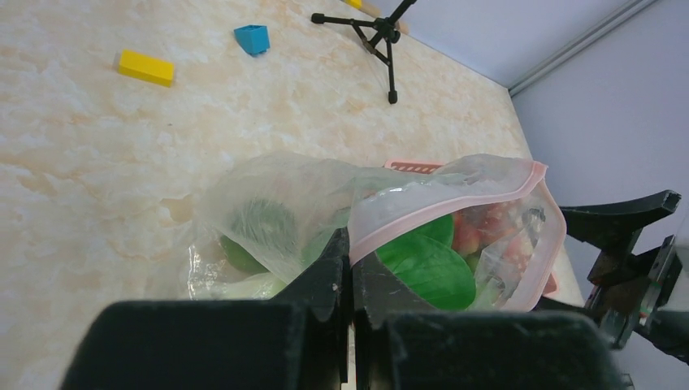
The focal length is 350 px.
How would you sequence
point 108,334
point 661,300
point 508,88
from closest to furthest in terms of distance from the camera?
point 108,334 < point 661,300 < point 508,88

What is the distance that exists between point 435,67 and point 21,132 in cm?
70.2

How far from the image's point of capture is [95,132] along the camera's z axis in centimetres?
33.2

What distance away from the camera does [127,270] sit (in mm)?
302

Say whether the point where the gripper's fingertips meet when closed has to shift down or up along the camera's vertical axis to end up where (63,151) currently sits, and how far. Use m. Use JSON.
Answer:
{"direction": "up", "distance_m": 0.058}

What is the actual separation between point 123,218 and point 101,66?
169 millimetres

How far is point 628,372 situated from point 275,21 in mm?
934

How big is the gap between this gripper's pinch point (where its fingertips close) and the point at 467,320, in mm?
116

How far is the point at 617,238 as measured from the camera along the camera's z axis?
1.061 ft

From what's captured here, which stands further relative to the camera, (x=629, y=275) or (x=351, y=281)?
(x=629, y=275)

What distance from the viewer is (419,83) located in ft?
2.30

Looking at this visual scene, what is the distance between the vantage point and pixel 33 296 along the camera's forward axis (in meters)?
0.26

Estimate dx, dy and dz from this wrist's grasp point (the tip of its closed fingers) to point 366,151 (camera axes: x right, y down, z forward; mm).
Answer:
(24, -85, 384)

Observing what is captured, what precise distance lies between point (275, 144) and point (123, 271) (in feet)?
0.72

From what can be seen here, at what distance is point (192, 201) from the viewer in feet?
1.17

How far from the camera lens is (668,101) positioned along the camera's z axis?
702 millimetres

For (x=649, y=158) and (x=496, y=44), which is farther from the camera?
(x=496, y=44)

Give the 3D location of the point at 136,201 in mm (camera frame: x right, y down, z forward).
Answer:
(-202, 6, 328)

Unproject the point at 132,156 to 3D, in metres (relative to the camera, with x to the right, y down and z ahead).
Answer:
(-0.213, -0.038, 0.342)

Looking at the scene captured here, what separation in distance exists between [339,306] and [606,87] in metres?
0.97

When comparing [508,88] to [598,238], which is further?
[508,88]

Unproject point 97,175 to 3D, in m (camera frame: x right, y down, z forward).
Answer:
(-0.232, -0.018, 0.318)

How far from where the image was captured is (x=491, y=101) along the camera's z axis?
2.815ft

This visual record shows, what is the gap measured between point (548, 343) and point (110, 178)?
1.245ft

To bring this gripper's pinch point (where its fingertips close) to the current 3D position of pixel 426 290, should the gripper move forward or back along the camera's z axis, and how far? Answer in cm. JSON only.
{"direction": "forward", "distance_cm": 2.3}

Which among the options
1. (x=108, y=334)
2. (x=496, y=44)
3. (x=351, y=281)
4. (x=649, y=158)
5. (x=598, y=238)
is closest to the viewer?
(x=108, y=334)

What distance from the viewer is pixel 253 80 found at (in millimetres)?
464
